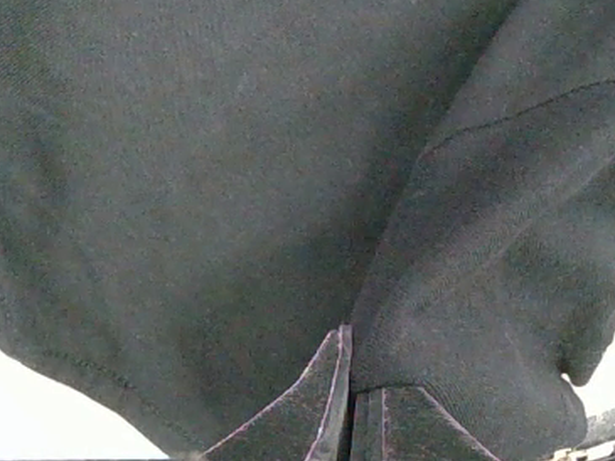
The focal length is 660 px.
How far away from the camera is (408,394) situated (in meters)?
0.10

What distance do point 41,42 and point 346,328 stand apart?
0.10 m

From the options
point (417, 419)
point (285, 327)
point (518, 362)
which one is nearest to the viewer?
point (417, 419)

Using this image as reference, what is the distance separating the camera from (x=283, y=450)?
0.267 feet

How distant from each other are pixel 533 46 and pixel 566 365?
3.46 inches

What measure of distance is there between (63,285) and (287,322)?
61mm

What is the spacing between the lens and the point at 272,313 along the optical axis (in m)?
0.19

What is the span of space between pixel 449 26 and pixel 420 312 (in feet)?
0.25

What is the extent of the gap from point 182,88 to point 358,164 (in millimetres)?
48

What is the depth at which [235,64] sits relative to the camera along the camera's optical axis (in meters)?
0.17

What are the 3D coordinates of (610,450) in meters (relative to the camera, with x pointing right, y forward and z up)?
(0.106, 0.216, -0.077)

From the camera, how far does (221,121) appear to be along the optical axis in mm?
171

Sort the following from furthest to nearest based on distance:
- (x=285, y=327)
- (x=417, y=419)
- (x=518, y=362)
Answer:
(x=285, y=327), (x=518, y=362), (x=417, y=419)

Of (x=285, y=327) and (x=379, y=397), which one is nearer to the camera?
(x=379, y=397)

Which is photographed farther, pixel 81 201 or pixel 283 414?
pixel 81 201

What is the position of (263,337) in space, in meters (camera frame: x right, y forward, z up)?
(-0.012, 0.192, -0.031)

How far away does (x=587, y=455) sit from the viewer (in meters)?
0.22

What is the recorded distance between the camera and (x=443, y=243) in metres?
0.15

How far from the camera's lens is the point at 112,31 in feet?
0.54

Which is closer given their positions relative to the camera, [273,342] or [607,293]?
[607,293]

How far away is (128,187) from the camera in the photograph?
0.579ft

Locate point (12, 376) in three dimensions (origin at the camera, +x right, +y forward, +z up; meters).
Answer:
(-0.081, 0.191, -0.041)

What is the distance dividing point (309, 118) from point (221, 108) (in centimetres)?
2.2
